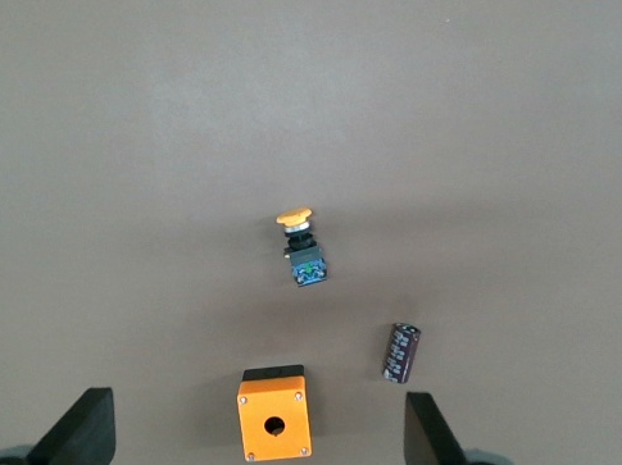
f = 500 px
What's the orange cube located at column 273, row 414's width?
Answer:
75 mm
